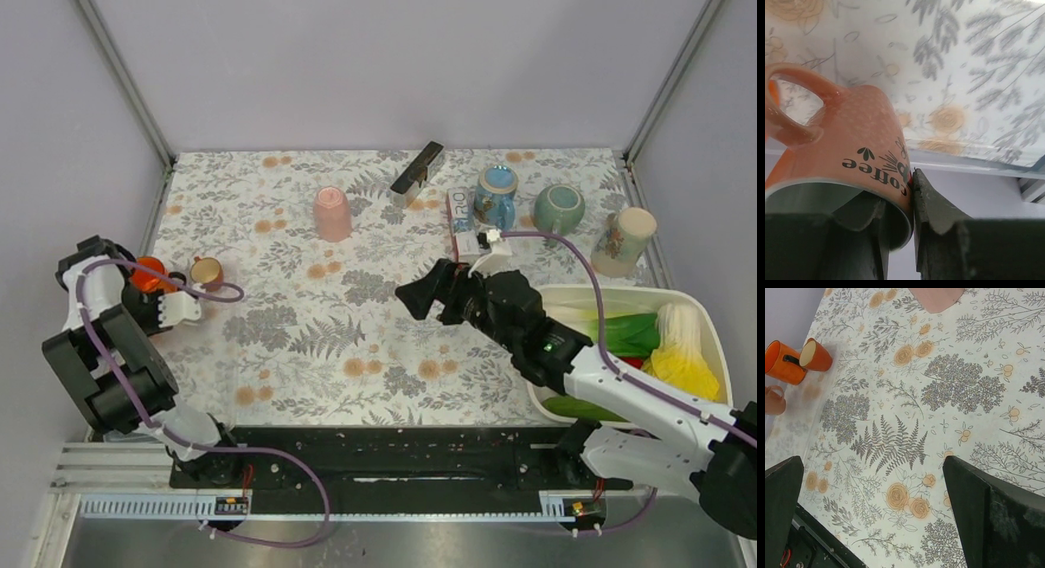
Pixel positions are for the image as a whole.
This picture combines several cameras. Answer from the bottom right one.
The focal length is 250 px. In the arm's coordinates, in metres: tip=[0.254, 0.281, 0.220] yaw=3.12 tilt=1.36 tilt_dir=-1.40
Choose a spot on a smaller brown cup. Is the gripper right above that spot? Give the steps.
Smaller brown cup: at (816, 355)
Where the gripper would land: (991, 500)
Error right in the image ≈ -0.277 m
Error up in the image ≈ 0.318 m
Image right, in the arm's axes = (cos(yaw), sin(yaw)) = (cos(3.12), sin(3.12)) = (-1.000, 0.022)
Image up, in the arm's axes = (-sin(yaw), cos(yaw)) = (-0.022, -1.000)
Move = error right × image right + error up × image up = -0.277 × (-1.000, 0.022) + 0.318 × (-0.022, -1.000) = (0.270, -0.324) m
New position = tip + move = (0.254, 0.281) + (0.270, -0.324) = (0.524, -0.043) m
Distance to move = √(0.270² + (-0.324)²) = 0.422 m
Lined up (within 0.02 m)? 0.422 ≥ 0.02, so no
